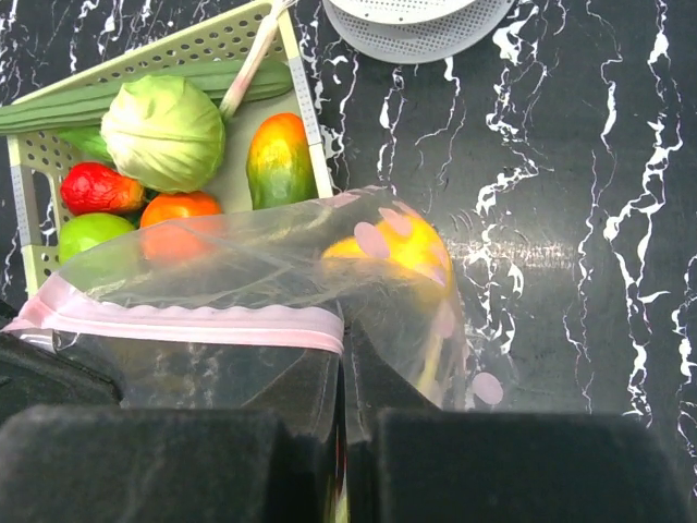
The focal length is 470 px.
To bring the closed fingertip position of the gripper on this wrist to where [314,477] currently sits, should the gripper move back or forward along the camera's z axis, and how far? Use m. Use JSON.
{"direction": "back", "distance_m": 0.099}

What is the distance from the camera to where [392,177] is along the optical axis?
446mm

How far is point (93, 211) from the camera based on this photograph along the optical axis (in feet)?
1.527

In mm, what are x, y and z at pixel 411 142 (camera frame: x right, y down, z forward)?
(59, -112, 446)

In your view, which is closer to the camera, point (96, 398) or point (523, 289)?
point (96, 398)

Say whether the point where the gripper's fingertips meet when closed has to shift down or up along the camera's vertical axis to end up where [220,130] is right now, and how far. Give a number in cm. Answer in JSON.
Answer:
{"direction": "up", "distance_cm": 13.6}

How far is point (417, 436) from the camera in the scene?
1.30 inches

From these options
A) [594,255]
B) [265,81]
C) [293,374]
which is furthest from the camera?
[265,81]

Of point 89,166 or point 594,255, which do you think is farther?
point 89,166

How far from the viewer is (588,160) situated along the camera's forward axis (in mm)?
408

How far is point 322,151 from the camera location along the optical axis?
37.4cm

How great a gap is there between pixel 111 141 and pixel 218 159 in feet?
0.281

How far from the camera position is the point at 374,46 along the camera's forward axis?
1.502 feet

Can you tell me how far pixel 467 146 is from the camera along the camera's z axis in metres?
0.433

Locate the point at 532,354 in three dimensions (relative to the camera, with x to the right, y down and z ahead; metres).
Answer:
(0.157, 0.080, 0.401)

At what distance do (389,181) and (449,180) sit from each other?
55 mm

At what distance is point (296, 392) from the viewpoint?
0.087 metres

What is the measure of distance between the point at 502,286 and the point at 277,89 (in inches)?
11.04

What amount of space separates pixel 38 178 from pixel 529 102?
520mm

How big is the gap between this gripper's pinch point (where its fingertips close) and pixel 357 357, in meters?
0.041

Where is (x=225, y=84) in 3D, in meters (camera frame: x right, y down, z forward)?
(-0.114, -0.164, 0.439)

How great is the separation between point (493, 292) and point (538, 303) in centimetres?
3.8

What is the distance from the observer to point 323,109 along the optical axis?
0.470 meters

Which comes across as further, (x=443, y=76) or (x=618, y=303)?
(x=443, y=76)

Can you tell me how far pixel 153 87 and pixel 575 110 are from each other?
35.9cm

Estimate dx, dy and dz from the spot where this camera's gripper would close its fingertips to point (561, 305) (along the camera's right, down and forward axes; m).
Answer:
(0.183, 0.017, 0.251)

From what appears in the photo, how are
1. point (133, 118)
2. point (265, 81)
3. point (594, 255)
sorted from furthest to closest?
1. point (265, 81)
2. point (594, 255)
3. point (133, 118)
